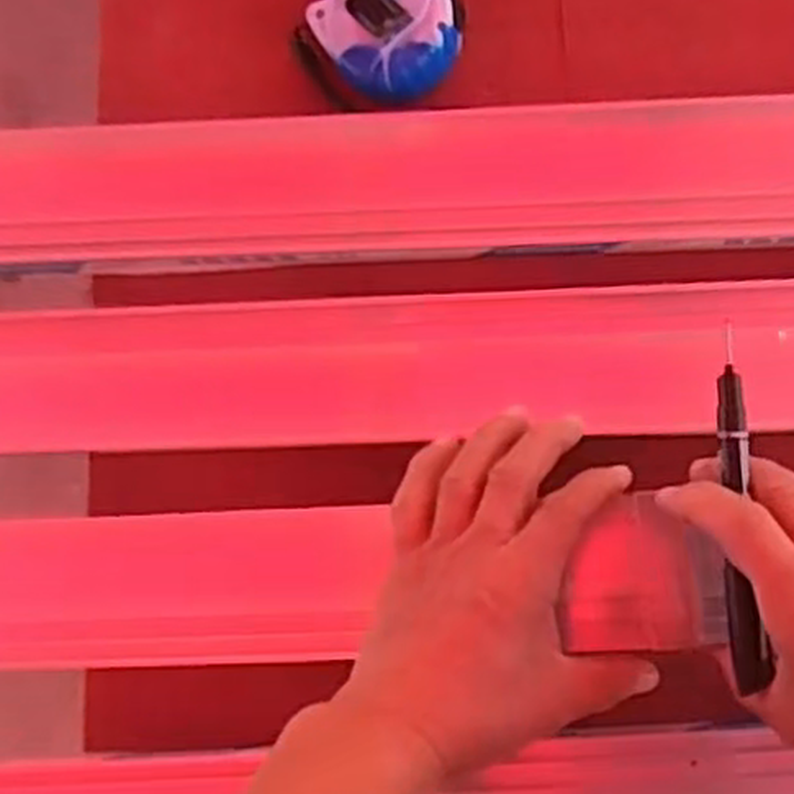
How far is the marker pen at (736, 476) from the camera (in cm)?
43.9
